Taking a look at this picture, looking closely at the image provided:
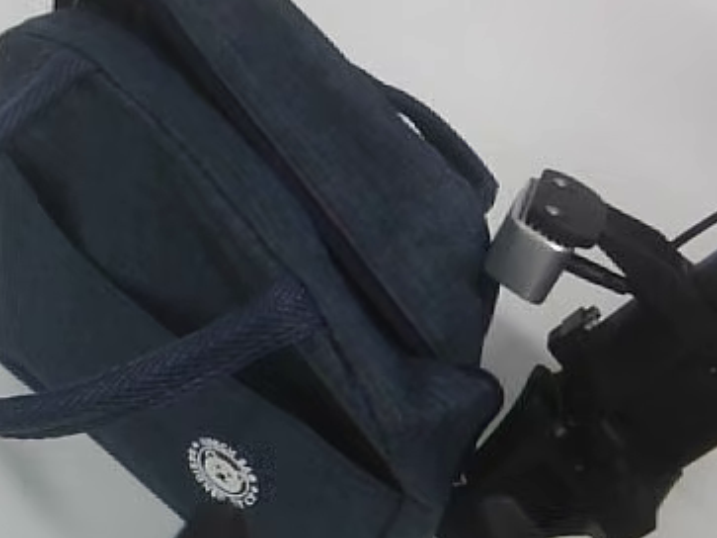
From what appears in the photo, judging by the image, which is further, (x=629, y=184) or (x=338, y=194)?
(x=629, y=184)

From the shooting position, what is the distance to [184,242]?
12.80 inches

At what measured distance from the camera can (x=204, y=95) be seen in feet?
1.102

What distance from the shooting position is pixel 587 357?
0.351 meters

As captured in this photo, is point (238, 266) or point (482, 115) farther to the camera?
point (482, 115)

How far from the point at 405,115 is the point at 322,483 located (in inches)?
5.44

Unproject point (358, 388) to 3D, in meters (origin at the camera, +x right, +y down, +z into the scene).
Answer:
(0.000, 0.037, 0.299)

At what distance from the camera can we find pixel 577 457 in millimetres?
354

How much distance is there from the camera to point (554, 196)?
1.106 feet

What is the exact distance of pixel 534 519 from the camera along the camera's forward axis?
14.73 inches

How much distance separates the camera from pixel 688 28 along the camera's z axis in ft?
2.246

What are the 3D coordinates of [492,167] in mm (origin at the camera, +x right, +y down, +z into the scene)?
(80, -60, 584)

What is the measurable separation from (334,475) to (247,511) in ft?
0.206

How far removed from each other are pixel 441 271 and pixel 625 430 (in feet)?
0.294

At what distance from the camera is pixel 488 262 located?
33.7 cm

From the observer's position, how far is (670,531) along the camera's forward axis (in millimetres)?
460

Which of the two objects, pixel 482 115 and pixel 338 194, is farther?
pixel 482 115

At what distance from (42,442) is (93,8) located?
7.80 inches

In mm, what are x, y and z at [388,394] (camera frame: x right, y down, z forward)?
(9, 39, 298)

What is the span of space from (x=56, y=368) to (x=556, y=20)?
0.421 m

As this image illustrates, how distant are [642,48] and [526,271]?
390 millimetres
